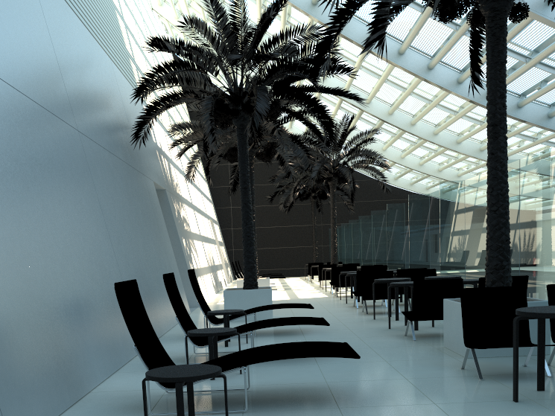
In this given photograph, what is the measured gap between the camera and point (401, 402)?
547 cm

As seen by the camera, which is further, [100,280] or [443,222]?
[443,222]

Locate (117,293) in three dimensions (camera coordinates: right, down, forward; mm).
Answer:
(-1332, 703, 5343)

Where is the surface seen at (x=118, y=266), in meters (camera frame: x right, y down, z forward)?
(-2.33, 0.84, 9.50)

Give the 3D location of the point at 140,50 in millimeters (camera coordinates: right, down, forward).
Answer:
(-4344, -4876, 21809)

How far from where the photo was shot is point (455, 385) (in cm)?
610

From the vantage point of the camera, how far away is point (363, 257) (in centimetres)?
2468

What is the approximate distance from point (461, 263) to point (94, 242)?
7826 mm

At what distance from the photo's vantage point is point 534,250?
9.96 meters

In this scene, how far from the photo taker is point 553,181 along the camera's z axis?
371 inches

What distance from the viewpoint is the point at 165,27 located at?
125 feet

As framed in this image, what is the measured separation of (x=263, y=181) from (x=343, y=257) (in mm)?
10030

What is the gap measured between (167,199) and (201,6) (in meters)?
11.3

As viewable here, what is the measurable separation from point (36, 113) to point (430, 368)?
210 inches

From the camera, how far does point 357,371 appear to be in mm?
7009

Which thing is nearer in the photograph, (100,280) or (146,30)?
(100,280)

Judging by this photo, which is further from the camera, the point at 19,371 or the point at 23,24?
the point at 23,24

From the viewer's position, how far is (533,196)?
10063 millimetres

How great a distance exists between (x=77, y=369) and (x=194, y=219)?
17639 millimetres

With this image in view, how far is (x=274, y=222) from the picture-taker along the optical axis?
38.6 metres

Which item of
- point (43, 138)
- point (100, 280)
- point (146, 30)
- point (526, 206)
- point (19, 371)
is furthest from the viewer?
point (146, 30)

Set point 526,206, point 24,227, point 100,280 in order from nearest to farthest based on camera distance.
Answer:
point 24,227, point 100,280, point 526,206

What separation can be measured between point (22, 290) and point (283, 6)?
34.5 feet
